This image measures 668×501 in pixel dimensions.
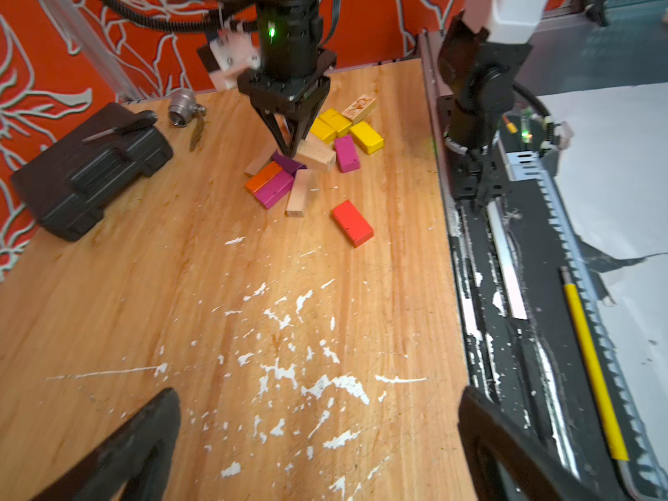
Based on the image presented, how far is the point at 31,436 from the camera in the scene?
32.0cm

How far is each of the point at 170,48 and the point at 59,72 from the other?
0.23 meters

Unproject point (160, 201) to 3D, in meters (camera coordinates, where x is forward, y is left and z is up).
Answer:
(0.476, 0.306, 0.081)

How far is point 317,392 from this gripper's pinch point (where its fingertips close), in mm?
223

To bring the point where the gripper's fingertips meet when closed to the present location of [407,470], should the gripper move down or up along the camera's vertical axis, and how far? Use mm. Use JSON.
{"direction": "down", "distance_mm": 135}

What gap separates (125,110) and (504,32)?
0.62m

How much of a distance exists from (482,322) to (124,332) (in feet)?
1.45

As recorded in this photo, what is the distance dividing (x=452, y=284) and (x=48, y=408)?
0.51 metres

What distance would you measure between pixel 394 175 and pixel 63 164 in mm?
565

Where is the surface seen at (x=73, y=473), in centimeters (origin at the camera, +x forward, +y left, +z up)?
(6.0, 5.7, -4.6)

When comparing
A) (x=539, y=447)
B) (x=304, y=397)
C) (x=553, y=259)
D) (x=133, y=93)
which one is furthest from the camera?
(x=133, y=93)

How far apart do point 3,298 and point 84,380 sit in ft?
0.82

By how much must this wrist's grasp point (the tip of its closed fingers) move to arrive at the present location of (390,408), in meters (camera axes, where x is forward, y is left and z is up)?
(0.187, -0.060, -0.097)

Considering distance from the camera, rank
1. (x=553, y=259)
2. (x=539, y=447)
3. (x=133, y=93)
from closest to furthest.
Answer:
(x=539, y=447) < (x=553, y=259) < (x=133, y=93)

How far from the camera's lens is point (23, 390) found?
1.142 feet

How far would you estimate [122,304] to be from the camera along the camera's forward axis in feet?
1.27

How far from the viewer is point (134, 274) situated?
40.8cm

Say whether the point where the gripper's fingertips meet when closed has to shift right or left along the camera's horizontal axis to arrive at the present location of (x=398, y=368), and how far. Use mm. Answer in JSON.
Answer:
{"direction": "right", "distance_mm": 71}

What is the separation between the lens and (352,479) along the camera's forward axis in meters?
0.26

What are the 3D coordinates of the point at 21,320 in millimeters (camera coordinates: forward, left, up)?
(401, 471, -99)

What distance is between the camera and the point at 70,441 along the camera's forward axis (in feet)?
1.02

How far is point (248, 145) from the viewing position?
50.8 centimetres

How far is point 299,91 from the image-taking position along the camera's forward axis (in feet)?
0.92

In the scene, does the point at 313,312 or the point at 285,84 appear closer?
the point at 285,84

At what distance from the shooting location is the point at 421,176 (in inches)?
16.18

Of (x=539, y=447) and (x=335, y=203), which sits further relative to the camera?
(x=335, y=203)

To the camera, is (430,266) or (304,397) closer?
(304,397)
